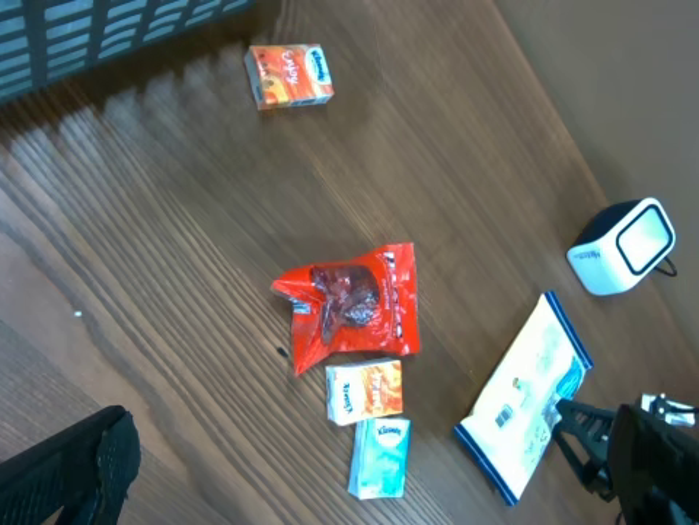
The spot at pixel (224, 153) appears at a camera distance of 43.2 cm.
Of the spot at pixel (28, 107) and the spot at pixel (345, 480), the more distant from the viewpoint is the spot at pixel (345, 480).
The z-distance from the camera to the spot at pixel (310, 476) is 44.0 cm.
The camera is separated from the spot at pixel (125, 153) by 39.4 cm.
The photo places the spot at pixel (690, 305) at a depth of 73.5 cm.
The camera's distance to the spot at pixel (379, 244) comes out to 50.0 cm.
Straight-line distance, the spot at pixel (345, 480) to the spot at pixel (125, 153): 35.4 cm.
